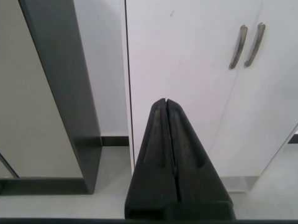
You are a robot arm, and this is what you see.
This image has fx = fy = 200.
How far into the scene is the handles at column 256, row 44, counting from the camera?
0.416 meters.
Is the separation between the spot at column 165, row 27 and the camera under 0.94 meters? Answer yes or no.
Yes.
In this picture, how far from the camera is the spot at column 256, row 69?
0.462 meters.
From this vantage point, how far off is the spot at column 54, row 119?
0.553 meters.
